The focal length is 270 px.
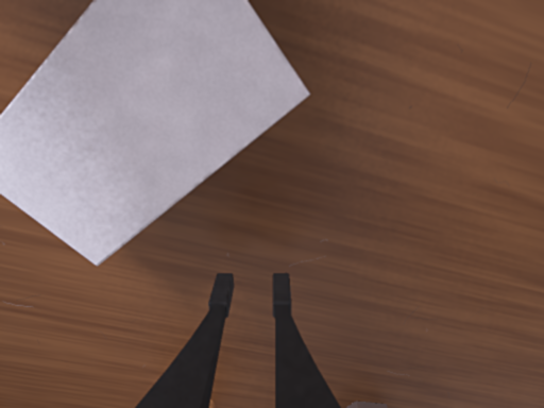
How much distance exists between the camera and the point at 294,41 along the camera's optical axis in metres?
0.095

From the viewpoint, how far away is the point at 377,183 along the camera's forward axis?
0.118 metres

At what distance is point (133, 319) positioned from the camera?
15.3cm

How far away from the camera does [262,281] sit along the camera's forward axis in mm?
142

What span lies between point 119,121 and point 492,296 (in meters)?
0.195

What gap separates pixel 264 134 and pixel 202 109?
4.1cm

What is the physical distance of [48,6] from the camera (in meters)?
0.090

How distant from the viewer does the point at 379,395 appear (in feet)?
0.611

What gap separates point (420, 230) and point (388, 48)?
3.22 inches

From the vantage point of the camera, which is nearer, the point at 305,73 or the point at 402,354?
the point at 305,73

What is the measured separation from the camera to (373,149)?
0.367 feet

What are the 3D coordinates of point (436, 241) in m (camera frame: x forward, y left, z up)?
(0.132, -0.081, -0.019)

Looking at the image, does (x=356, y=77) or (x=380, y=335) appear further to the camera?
(x=380, y=335)

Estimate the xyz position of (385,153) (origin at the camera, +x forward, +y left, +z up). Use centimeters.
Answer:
(11.3, -4.8, 2.1)

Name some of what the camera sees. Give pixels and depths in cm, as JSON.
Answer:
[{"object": "box", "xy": [139, 115], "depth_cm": 7.2}]

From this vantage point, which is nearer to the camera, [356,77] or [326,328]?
[356,77]

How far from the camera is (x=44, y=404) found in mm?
188

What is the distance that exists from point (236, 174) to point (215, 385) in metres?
0.151
